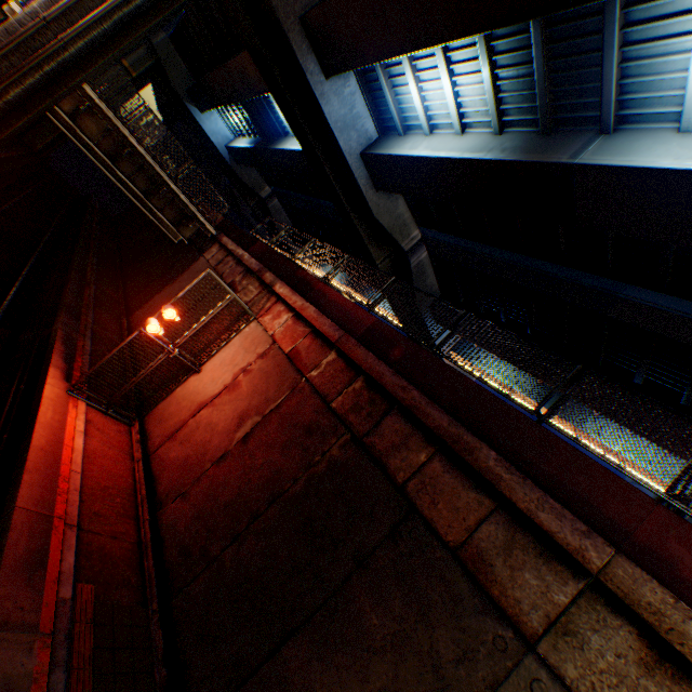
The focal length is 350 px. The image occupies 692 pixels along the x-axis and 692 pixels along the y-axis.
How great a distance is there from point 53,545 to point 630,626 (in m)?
8.19

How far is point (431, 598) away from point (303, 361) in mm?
5538

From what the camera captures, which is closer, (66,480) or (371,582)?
(371,582)

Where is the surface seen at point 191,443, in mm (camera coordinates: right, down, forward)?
(-3956, 2512, 8883)

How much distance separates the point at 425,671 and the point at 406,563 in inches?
45.0

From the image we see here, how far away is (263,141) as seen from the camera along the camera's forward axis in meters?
29.1

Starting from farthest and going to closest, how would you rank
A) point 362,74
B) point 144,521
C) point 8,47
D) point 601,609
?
point 362,74, point 8,47, point 144,521, point 601,609

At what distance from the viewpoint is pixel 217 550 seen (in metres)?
6.62

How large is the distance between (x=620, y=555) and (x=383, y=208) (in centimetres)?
1814

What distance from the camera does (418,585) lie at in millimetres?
4773

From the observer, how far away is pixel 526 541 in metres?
4.49

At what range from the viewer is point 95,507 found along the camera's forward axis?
7.09 m

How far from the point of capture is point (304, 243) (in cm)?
4069

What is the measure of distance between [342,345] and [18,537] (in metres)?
6.49

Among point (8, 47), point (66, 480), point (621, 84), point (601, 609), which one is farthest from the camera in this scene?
point (8, 47)

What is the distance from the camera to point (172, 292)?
53.1ft

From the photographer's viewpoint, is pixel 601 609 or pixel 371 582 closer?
pixel 601 609

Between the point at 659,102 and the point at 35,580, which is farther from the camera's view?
the point at 659,102

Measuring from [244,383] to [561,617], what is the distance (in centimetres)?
782

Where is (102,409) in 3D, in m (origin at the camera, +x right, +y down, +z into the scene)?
(-6.84, 1.77, 9.70)

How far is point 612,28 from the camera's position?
7.71 m

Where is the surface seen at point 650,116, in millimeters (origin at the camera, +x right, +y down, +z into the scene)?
(7587, -5728, 8625)

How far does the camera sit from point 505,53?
10102mm
